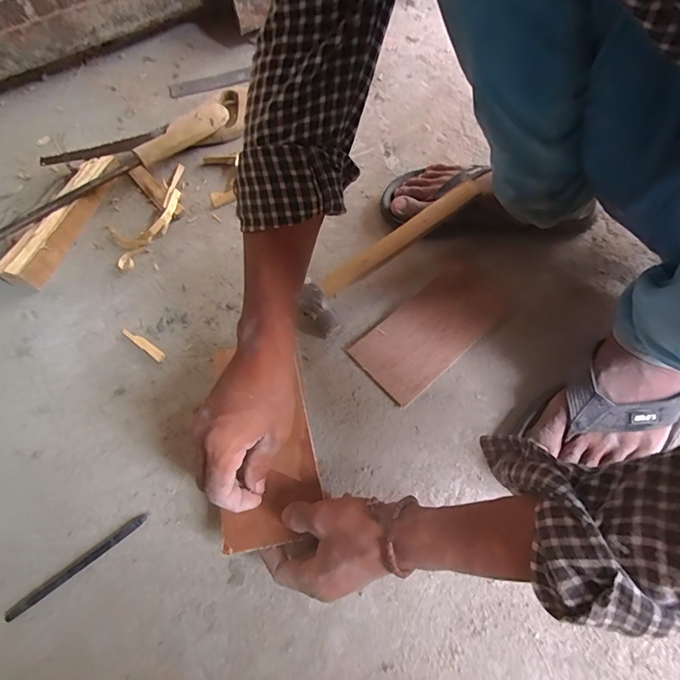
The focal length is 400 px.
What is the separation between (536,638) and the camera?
34.9cm

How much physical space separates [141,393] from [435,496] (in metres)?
0.343

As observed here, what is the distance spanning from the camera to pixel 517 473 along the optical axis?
0.271 m

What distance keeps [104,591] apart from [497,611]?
363 mm

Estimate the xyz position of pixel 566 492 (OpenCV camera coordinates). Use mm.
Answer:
(130, 88, 233)

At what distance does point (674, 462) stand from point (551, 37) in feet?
0.851

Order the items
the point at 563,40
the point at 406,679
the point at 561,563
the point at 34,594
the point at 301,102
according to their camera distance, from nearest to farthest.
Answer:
the point at 561,563
the point at 563,40
the point at 301,102
the point at 406,679
the point at 34,594

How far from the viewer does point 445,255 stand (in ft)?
1.715

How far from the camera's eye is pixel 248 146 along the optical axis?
0.316 meters

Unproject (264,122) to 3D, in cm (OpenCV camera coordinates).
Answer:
(-5.6, -16.1, 29.9)

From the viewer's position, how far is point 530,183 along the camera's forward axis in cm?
40.1

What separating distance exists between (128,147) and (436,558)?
0.676 meters

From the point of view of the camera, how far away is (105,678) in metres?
0.351

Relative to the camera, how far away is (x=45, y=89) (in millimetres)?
749

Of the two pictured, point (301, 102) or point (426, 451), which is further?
point (426, 451)

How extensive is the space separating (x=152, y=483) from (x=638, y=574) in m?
0.410

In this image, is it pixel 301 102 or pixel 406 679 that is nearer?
pixel 301 102

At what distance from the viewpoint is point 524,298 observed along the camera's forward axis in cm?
50.1

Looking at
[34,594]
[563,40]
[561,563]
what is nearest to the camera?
[561,563]

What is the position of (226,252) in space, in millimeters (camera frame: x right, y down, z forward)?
(-155, -120, 553)

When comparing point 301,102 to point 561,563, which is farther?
point 301,102

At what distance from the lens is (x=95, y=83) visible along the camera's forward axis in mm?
745

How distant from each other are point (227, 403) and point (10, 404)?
0.333m
